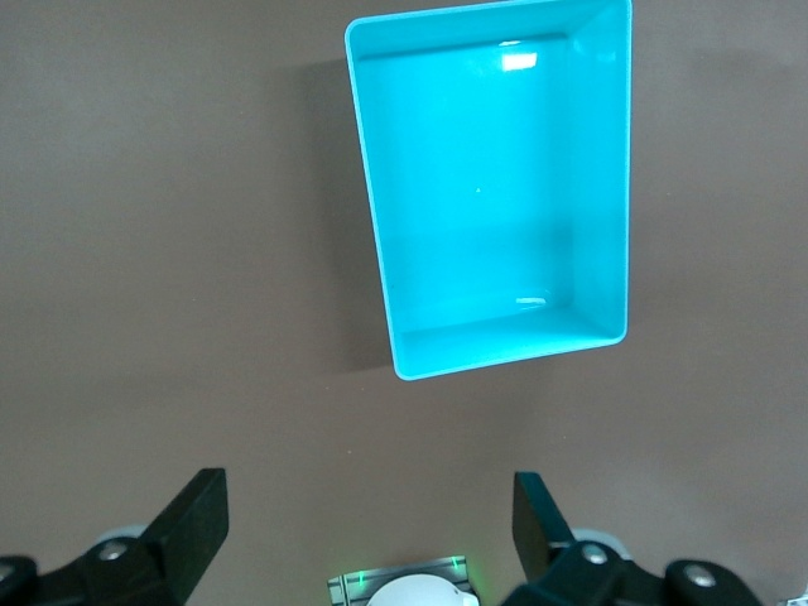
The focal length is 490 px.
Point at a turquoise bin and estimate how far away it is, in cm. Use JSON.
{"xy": [493, 106], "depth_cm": 51.2}
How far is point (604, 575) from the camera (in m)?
0.097
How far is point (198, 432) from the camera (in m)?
0.583
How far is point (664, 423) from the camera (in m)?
0.663
